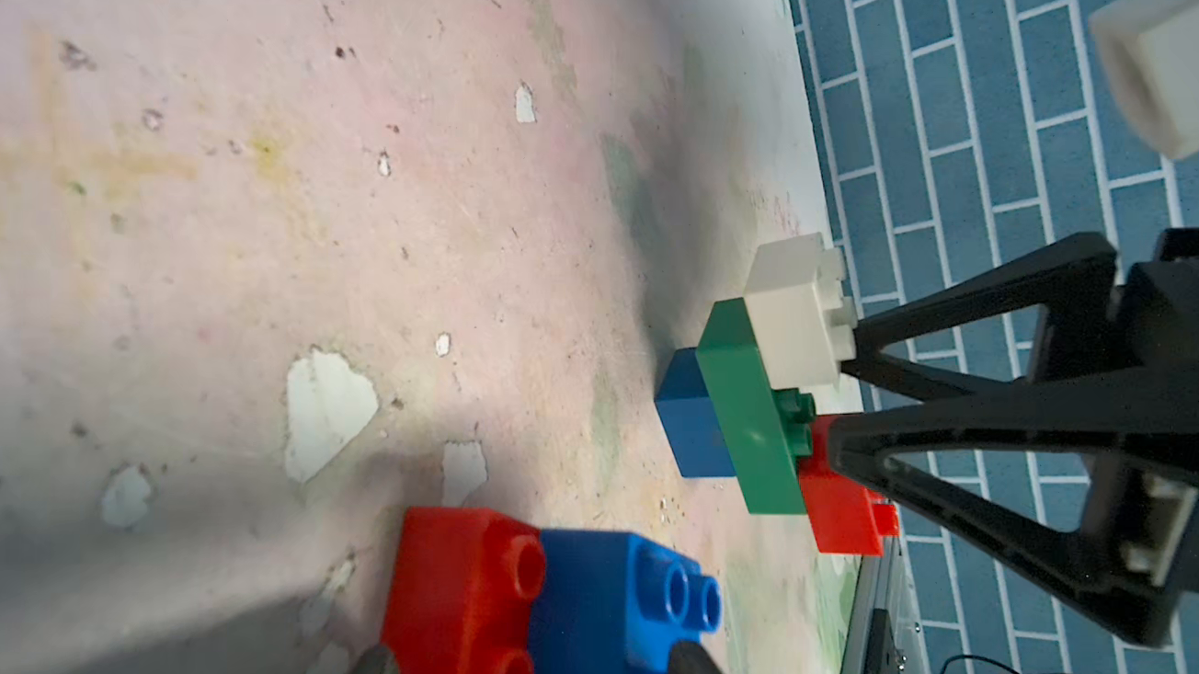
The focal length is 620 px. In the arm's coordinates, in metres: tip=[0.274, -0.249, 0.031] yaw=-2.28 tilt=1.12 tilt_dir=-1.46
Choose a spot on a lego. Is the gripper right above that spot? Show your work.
Lego: at (468, 577)
Spot straight below the gripper: (532, 652)
Error right in the image ≈ -0.009 m
Error up in the image ≈ 0.011 m
Image right, in the arm's axes = (cos(yaw), sin(yaw)) = (cos(-2.28), sin(-2.28)) = (-0.651, -0.759)
Image up, in the arm's axes = (-sin(yaw), cos(yaw)) = (0.759, -0.651)
Move = error right × image right + error up × image up = -0.009 × (-0.651, -0.759) + 0.011 × (0.759, -0.651) = (0.014, 0.000) m
Goal = tip + move = (0.274, -0.249) + (0.014, 0.000) = (0.288, -0.249) m
Distance to move = √(0.014² + 0.000²) = 0.014 m
Lined up (within 0.02 m)? 0.014 < 0.02, so yes
